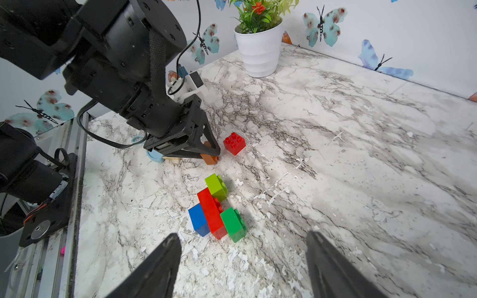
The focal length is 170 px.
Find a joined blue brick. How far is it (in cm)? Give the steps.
Position in the image: (198, 217)
Edges: (193, 207), (204, 236)
Apparent size = √((204 − 193)² + (236 − 207)²) = 31 px
True size ≈ 4.2 cm
Distance = focal length × true size ÷ apparent size = 170 × 4.2 ÷ 31 = 23.0 cm
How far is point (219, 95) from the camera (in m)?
0.477
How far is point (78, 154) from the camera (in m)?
0.426
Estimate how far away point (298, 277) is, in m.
0.198
